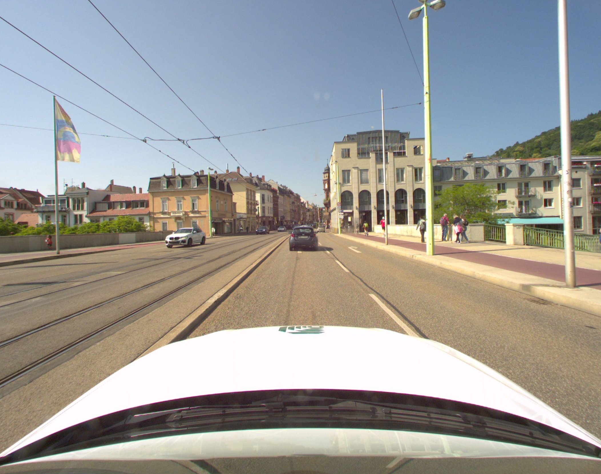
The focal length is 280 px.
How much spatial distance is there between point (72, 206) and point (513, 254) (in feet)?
210

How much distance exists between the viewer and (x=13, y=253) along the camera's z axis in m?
18.3

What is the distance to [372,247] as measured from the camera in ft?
61.5

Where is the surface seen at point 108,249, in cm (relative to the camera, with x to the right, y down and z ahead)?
(-1495, 98, 2143)

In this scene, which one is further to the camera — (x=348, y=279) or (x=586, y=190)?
(x=586, y=190)

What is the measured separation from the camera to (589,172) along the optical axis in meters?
40.5

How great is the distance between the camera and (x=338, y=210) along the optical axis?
1606 inches

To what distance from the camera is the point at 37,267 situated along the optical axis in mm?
12815

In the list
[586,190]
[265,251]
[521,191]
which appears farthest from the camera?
[521,191]

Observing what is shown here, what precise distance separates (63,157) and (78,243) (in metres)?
9.38

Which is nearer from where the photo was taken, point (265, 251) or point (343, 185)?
point (265, 251)

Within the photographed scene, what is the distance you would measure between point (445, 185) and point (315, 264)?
135 feet

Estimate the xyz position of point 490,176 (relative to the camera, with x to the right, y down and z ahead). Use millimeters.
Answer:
(29503, -9396, 42998)

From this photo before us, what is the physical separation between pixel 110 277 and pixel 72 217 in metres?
54.8

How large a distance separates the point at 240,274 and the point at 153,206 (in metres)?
47.1

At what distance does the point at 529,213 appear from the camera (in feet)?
137

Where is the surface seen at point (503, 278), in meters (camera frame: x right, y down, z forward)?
(4.88, 0.97, 6.80)

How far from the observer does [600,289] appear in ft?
17.7

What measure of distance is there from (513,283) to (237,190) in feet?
210

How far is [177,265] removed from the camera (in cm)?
1108

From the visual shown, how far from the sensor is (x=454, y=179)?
4381 centimetres

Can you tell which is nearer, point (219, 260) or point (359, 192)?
point (219, 260)

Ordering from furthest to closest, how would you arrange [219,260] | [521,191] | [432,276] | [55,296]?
[521,191], [219,260], [432,276], [55,296]
